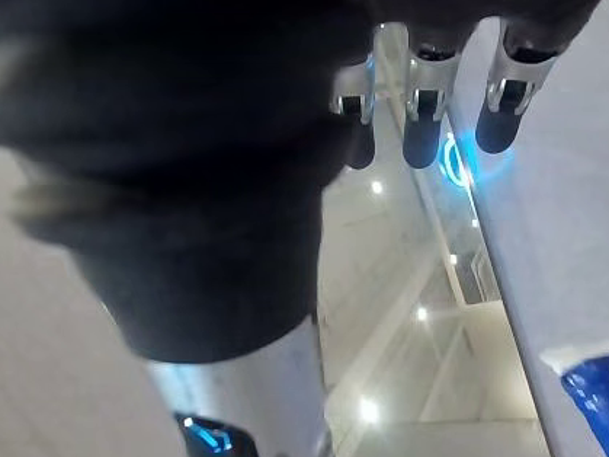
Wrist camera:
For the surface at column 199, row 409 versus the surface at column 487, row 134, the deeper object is the surface at column 487, row 134.
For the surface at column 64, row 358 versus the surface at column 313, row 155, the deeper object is the surface at column 64, row 358.
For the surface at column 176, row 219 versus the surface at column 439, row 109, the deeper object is the surface at column 439, row 109.
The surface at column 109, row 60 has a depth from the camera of 4.9 centimeters.
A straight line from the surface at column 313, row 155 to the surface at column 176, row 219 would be 2.0 centimeters long.
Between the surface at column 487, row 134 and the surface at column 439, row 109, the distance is 2.1 centimeters.
